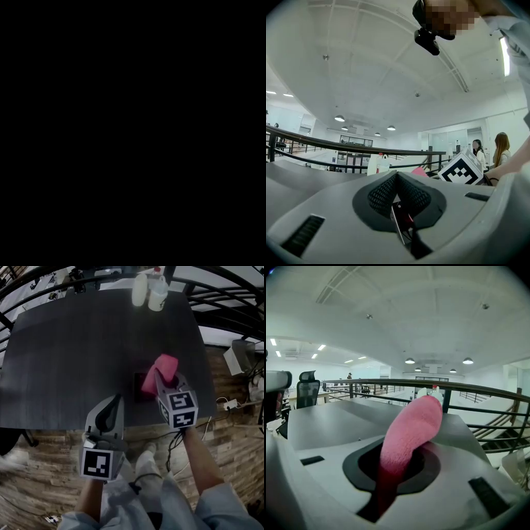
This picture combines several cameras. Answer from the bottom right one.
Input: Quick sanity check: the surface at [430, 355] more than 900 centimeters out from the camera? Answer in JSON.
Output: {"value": false}
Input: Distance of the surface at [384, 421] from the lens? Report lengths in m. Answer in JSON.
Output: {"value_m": 0.457}
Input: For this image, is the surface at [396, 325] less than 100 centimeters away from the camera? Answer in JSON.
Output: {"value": false}
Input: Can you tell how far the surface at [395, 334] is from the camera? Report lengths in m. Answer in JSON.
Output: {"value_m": 3.464}
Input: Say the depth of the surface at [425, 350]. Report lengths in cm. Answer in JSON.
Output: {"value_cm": 484.7}
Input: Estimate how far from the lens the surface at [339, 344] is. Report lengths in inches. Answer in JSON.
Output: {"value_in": 78.6}
